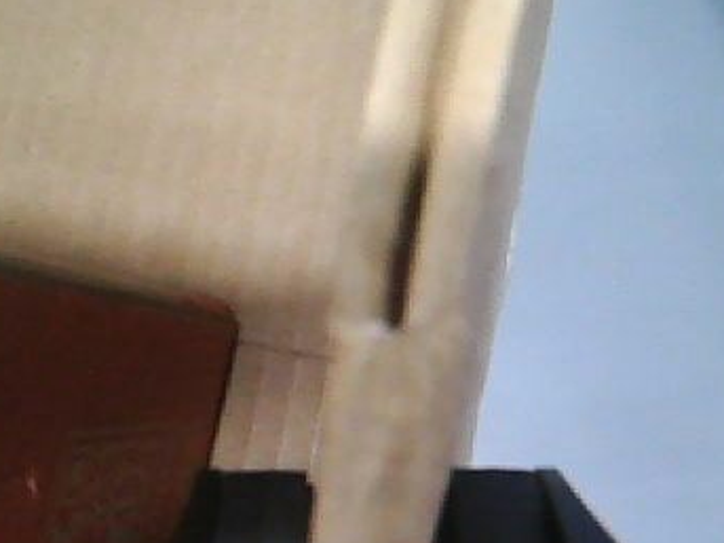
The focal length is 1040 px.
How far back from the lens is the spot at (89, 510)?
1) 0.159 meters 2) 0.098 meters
1
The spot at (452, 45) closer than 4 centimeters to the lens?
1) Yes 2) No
2
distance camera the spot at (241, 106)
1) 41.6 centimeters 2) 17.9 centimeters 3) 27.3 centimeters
3
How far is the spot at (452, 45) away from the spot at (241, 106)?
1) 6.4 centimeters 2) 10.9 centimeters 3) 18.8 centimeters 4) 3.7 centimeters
3
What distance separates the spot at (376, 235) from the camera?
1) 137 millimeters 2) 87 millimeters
2
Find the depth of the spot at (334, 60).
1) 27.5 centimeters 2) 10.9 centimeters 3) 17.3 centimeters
1
